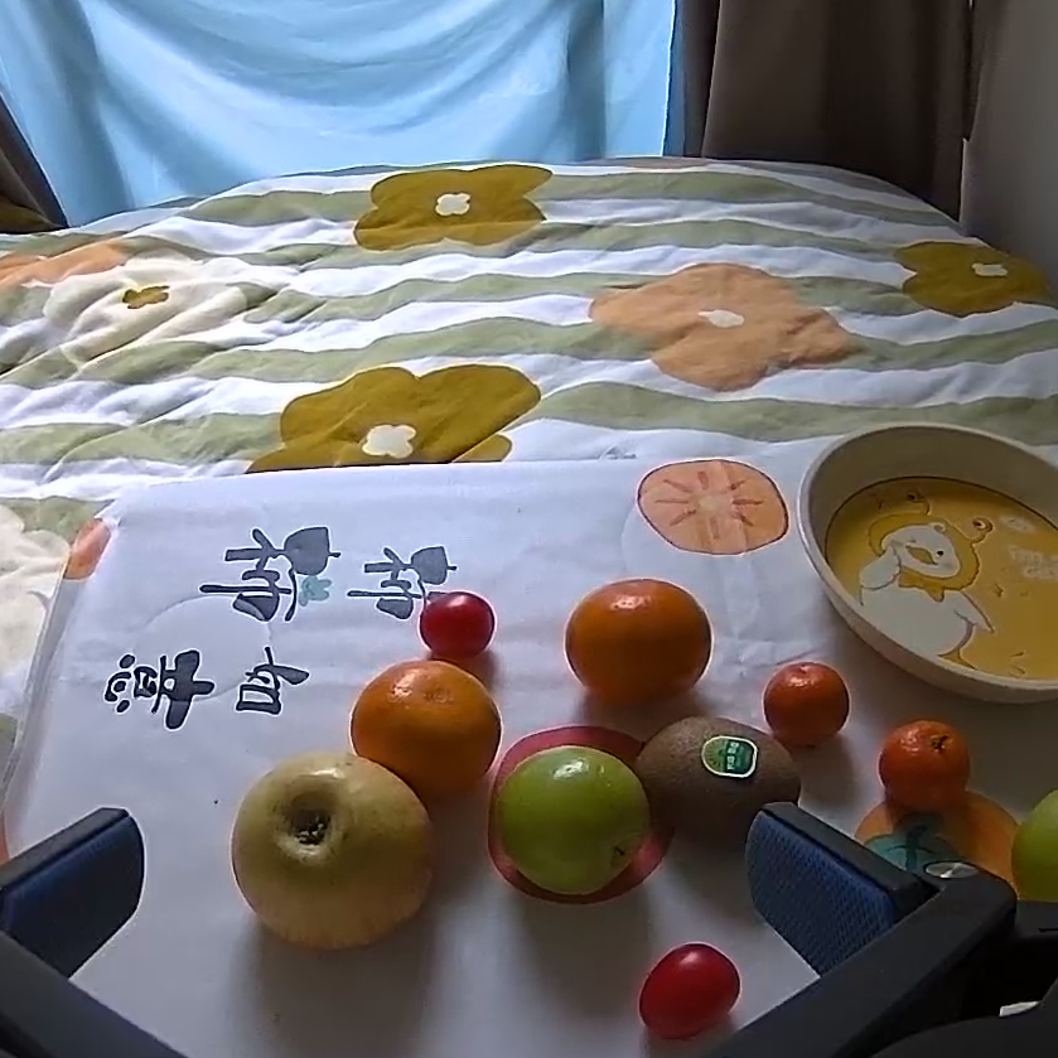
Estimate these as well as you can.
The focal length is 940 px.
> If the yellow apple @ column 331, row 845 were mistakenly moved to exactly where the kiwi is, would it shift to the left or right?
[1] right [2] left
[1] right
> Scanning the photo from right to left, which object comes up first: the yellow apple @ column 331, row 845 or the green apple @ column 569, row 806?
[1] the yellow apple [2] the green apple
[2] the green apple
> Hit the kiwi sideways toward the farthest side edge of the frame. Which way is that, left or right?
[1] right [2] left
[2] left
